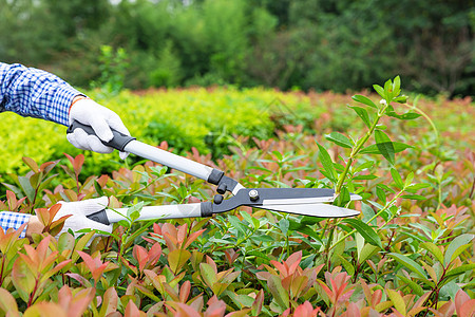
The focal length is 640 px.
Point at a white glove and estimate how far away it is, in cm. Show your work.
Position in the image: (97, 124)
Opposite edges: (72, 106), (126, 156)
Span in the image = √((126 - 72)² + (156 - 106)²) = 74 px
Actual span ≈ 16.0 cm
Distance from the camera = focal length · actual span / span in the image = 640 · 16.0 / 74 = 138.4 cm
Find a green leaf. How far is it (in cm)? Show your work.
Position in the image: (376, 150)
Opposite edges: (360, 151), (411, 146)
Span in the image = √((411 - 360)² + (151 - 146)²) = 51 px
Actual span ≈ 9.0 cm
Distance from the camera = focal length · actual span / span in the image = 640 · 9.0 / 51 = 112.9 cm
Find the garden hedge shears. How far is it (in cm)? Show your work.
Position in the image: (224, 185)
Opposite edges: (68, 132), (359, 212)
Span in the image = √((359 - 68)² + (212 - 132)²) = 302 px
Actual span ≈ 56.7 cm
Distance from the camera = focal length · actual span / span in the image = 640 · 56.7 / 302 = 120.2 cm
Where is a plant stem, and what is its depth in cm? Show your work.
Position in the image: (358, 150)
Opposite edges: (335, 194), (387, 104)
Span in the image = √((387 - 335)² + (194 - 104)²) = 104 px
Actual span ≈ 18.9 cm
Distance from the camera = focal length · actual span / span in the image = 640 · 18.9 / 104 = 116.3 cm
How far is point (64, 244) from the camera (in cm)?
108.2
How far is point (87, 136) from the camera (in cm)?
138.6
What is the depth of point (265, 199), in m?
1.190
